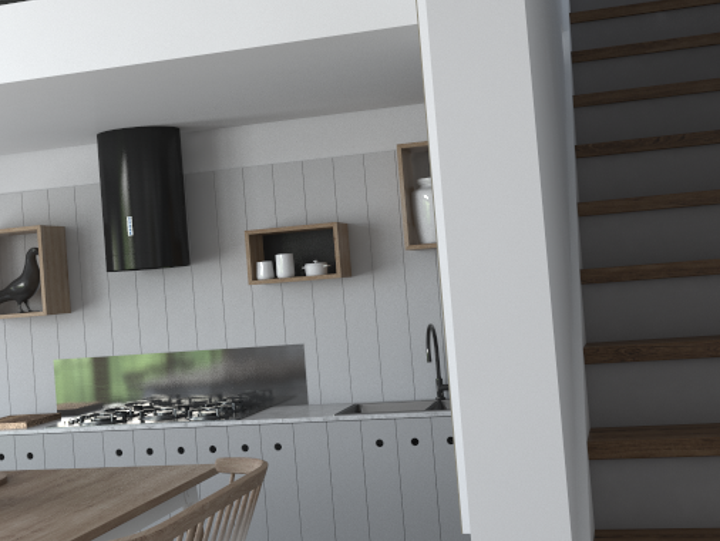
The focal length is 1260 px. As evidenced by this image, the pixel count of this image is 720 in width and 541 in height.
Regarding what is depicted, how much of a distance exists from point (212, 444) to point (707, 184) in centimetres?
267

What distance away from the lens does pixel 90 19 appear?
14.3ft

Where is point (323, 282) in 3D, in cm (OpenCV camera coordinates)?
(-18, 6, 615)

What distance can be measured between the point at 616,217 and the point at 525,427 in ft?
4.81

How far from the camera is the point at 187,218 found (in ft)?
20.6

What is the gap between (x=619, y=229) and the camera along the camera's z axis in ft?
12.0

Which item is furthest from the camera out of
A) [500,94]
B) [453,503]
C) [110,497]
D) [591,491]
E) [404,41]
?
[453,503]

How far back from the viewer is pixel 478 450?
2337mm

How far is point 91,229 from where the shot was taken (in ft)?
21.0

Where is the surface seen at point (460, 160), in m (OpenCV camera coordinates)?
(0.18, -0.20, 2.34)

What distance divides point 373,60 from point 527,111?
98.1 inches

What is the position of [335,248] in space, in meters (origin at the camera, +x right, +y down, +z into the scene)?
(-0.12, -0.10, 5.89)

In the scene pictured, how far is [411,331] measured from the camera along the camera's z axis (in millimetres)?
6070

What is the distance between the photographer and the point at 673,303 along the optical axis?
3361 mm

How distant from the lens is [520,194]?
2.32m

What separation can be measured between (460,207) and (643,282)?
3.86 ft

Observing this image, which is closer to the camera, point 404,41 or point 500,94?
point 500,94

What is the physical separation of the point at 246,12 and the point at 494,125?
2.11m

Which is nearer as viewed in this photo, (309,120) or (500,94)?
(500,94)

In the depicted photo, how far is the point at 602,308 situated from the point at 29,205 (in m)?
3.89

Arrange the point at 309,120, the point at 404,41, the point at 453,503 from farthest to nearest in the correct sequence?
the point at 309,120
the point at 453,503
the point at 404,41

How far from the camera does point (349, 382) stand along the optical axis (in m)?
6.13

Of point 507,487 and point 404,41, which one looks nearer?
point 507,487
